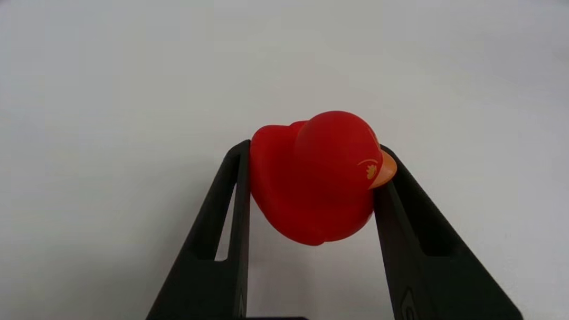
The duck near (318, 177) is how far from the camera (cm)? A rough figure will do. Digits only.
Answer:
10
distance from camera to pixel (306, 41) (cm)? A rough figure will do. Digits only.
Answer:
26
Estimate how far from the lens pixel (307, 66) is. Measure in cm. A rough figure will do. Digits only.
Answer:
24
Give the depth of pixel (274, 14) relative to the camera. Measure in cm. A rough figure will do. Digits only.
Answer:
28
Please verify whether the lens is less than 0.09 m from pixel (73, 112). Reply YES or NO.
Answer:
NO
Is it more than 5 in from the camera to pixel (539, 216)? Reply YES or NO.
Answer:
YES
